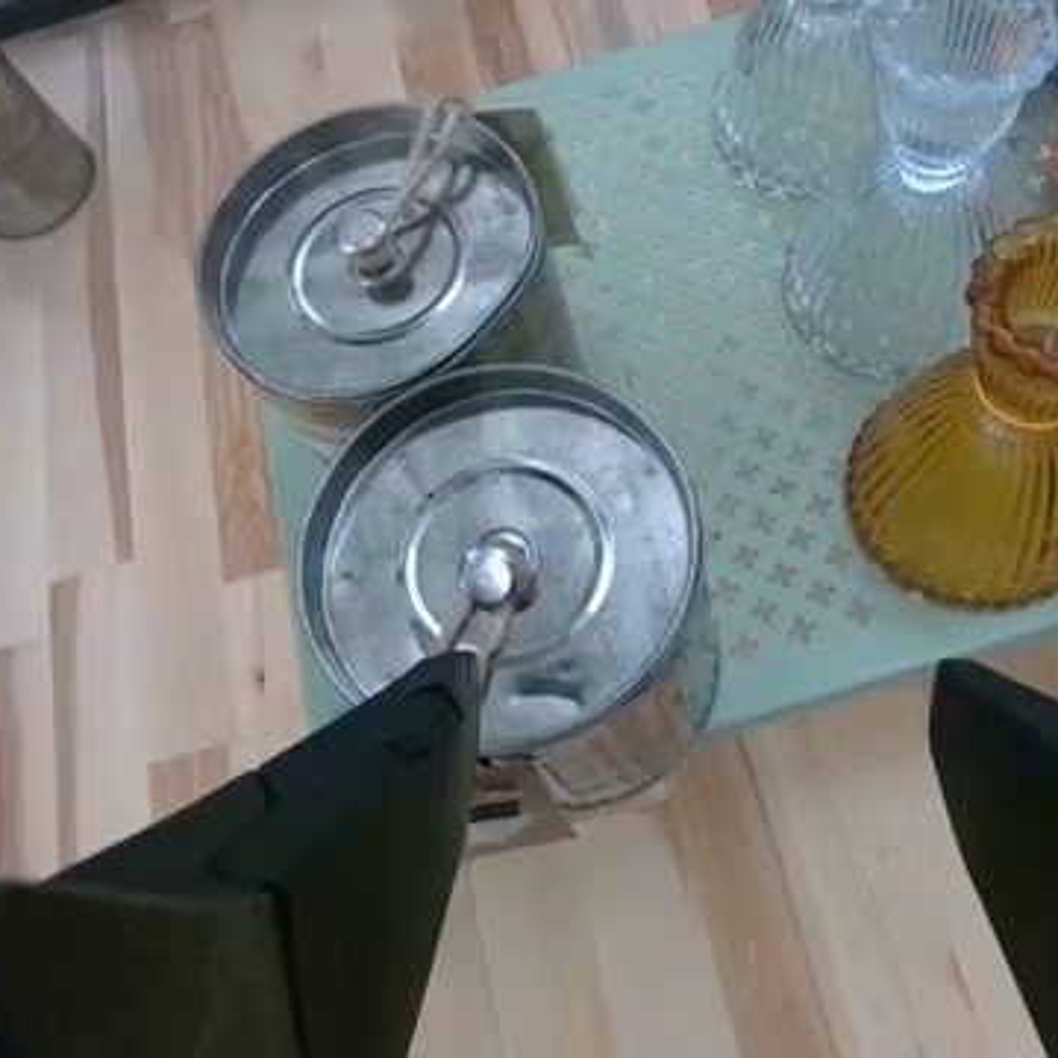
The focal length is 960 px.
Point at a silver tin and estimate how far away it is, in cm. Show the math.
Location: (333, 339)
Opposite edges: (208, 329), (540, 209)
Size in the image = √((540 - 208)² + (329 - 209)²) = 353 px
Actual size ≈ 7.5 cm
Depth = focal length · actual size / size in the image = 960 · 7.5 / 353 = 20.4 cm
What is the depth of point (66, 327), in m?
0.504
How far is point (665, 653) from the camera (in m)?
0.164
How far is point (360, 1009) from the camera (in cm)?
7.2
